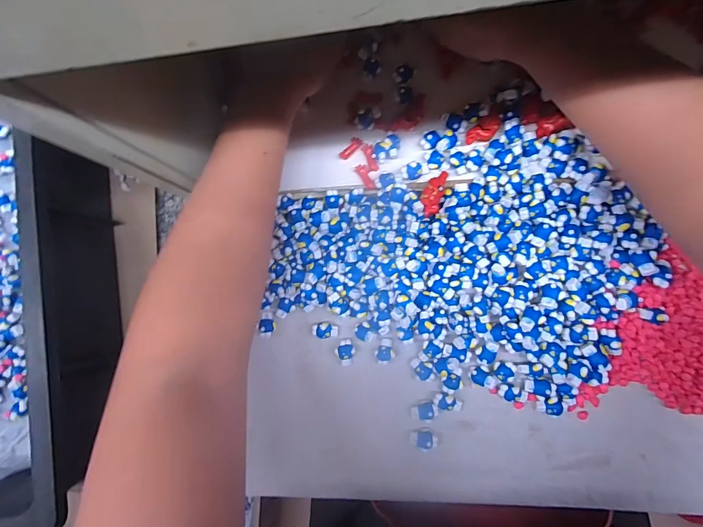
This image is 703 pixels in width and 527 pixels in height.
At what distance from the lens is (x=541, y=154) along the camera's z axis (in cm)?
28.4

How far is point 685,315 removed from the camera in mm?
271

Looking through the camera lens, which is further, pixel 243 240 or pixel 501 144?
pixel 501 144

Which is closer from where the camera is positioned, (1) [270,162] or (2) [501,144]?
(1) [270,162]

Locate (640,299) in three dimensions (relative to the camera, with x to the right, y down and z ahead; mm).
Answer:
(214, 27, 272)

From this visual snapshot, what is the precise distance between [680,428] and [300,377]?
29.5 cm

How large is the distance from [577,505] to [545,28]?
13.84 inches

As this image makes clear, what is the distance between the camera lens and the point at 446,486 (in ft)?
0.975

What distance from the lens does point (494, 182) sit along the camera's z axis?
0.289 meters

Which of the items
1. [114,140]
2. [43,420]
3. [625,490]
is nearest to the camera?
[114,140]

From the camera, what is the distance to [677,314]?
272mm

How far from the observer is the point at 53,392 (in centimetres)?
25.1

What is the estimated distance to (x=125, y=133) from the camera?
218 millimetres

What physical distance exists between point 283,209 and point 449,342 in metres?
0.179

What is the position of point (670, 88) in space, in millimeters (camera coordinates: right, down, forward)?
(176, -96, 202)

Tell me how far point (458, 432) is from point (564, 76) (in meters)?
0.274

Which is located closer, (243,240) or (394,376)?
(243,240)

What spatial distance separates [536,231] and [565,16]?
0.475ft

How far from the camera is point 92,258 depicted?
0.315 m

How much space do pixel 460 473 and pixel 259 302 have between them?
0.699ft

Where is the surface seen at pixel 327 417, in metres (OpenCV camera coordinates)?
(-0.021, 0.135, 0.322)

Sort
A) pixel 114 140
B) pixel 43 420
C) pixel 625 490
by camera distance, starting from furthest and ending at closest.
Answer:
pixel 625 490, pixel 43 420, pixel 114 140

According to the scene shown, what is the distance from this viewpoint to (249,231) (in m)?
0.251
